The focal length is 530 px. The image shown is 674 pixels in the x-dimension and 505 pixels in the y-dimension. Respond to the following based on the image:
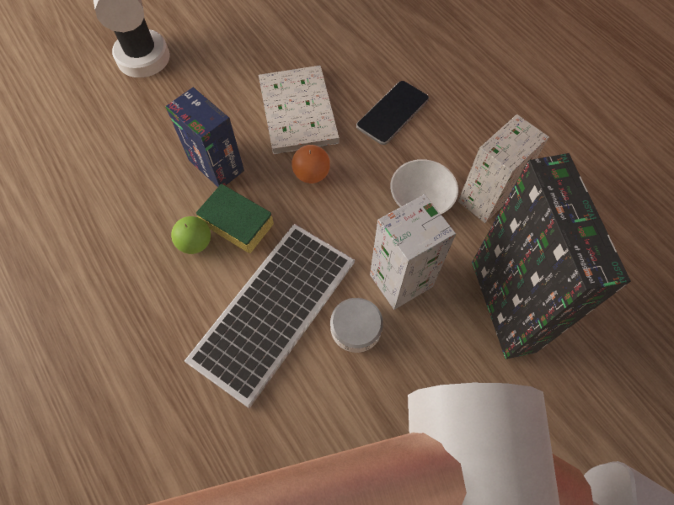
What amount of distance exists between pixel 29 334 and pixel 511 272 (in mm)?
779

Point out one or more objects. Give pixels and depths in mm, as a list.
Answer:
- can (356, 325): 842 mm
- phone (393, 112): 1062 mm
- bowl (425, 182): 995 mm
- book (297, 109): 1052 mm

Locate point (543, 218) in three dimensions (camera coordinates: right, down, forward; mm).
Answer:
(251, -41, 640)

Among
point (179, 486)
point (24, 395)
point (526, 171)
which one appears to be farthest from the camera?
point (24, 395)

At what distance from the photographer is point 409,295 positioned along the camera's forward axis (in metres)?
0.865

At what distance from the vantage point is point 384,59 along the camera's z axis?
3.724ft

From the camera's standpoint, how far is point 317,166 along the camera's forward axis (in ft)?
3.109

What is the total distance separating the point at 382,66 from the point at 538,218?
0.613 m

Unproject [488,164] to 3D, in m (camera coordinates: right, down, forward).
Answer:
(0.242, -0.141, 0.844)

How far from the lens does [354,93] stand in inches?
43.06

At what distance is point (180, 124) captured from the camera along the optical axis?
0.886 meters

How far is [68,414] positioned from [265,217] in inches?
17.34

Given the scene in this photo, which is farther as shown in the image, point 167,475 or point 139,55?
point 139,55

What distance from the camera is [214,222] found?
3.009 ft

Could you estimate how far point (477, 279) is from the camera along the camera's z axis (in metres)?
0.914

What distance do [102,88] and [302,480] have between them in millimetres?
1018

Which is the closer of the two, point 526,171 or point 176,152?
point 526,171

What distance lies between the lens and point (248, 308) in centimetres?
87.4
